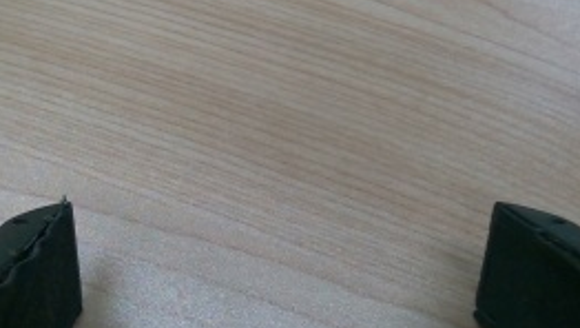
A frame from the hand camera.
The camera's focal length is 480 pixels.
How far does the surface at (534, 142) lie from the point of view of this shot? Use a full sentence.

The range from the camera to the surface at (534, 142) is 12.9 centimetres.

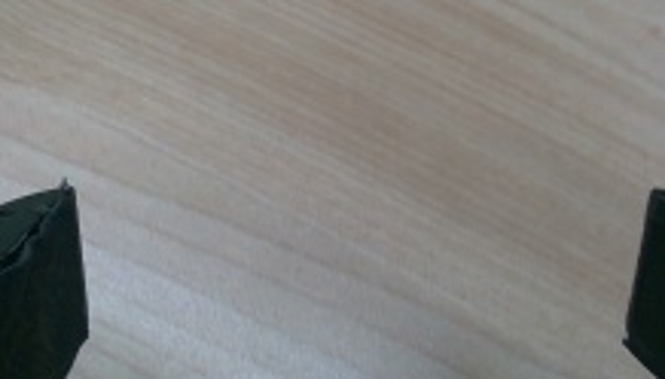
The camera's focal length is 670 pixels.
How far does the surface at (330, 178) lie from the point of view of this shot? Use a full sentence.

The range from the camera to the surface at (330, 178) is 15.2 centimetres.

